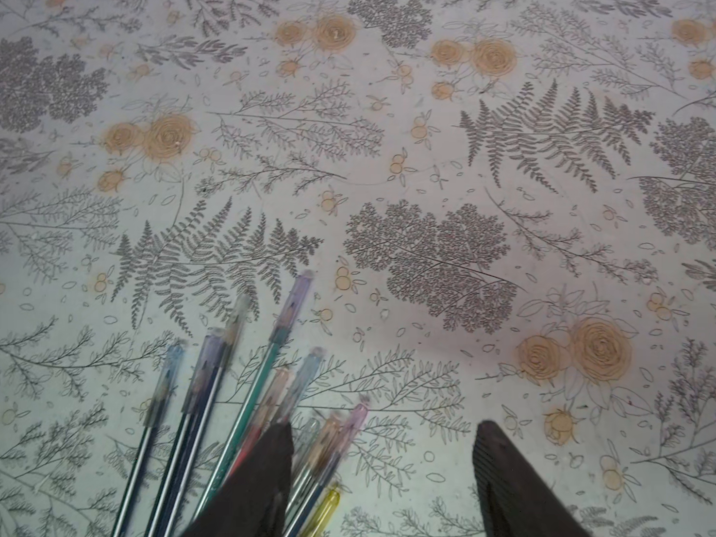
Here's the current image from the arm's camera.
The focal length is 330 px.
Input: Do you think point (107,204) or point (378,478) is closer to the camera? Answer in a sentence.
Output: Between point (107,204) and point (378,478), the one closer to the camera is point (378,478).
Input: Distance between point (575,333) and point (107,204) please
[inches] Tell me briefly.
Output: Straight-line distance, point (575,333) to point (107,204): 14.5 inches.
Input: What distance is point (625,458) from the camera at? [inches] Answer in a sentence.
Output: In this image, the depth of point (625,458) is roughly 7.6 inches.
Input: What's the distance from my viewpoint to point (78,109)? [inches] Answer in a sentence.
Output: Point (78,109) sits 12.1 inches from the camera.
